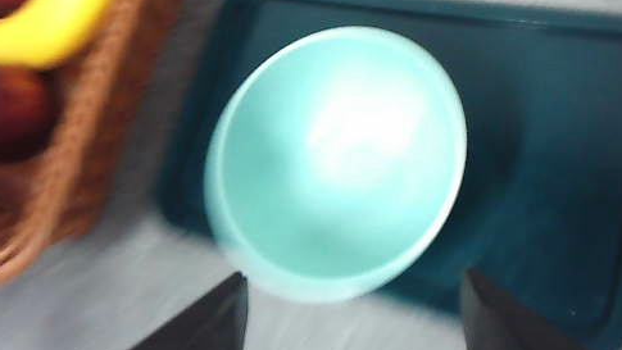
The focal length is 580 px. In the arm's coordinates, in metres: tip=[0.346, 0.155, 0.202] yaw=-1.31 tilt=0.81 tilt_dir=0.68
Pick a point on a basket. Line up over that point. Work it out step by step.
Basket: pixel (86, 167)
Spot straight below the gripper: (492, 332)
Error right in the picture: about -0.214 m
Error up in the picture: about 0.088 m
Picture right, in the arm's axes = (cos(yaw), sin(yaw)) = (cos(-1.31), sin(-1.31)) = (0.258, -0.966)
Picture up, in the arm's axes = (-sin(yaw), cos(yaw)) = (0.966, 0.258)
Move = error right * picture right + error up * picture up = -0.214 * (0.258, -0.966) + 0.088 * (0.966, 0.258) = (0.030, 0.229) m
Goal = tip + move = (0.346, 0.155) + (0.030, 0.229) = (0.376, 0.384) m
Distance to move = sqrt(0.030^2 + 0.229^2) = 0.231 m
Lined up before moving (within 0.02 m)? 0.231 >= 0.02, so no
